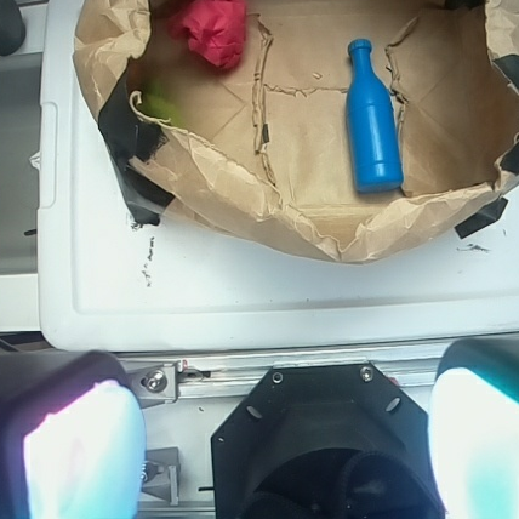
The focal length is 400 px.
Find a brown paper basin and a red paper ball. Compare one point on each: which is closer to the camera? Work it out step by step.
Brown paper basin: at (306, 223), depth ≈ 16.3 cm
Red paper ball: at (209, 21), depth ≈ 25.9 cm
Compare the depths: 16.3 < 25.9
Closer: brown paper basin
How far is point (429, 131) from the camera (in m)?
0.297
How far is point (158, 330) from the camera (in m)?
0.290
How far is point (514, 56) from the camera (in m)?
0.181
